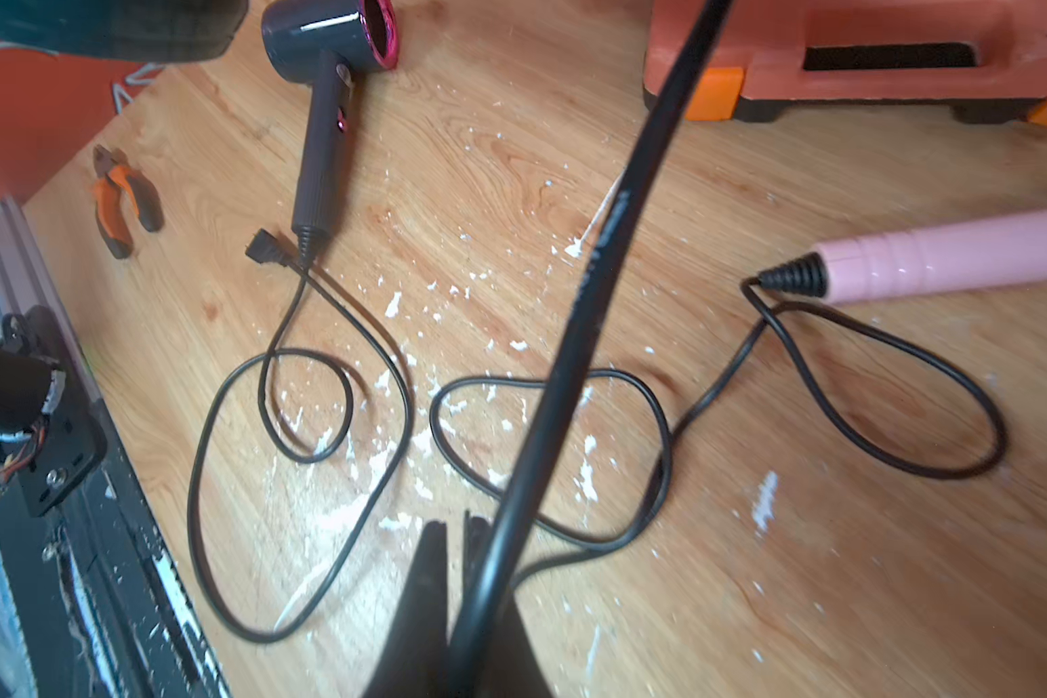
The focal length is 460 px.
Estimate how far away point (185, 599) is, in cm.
31.3
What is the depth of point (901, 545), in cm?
21.9
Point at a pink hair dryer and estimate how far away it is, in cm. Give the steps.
Pixel: (902, 265)
Endpoints: (937, 227), (947, 290)
Apparent size = √((947 - 937)² + (290 - 227)²) = 64 px
True size ≈ 3.1 cm
Depth = focal length × true size / apparent size = 460 × 3.1 / 64 = 22.3 cm
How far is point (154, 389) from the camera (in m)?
0.388
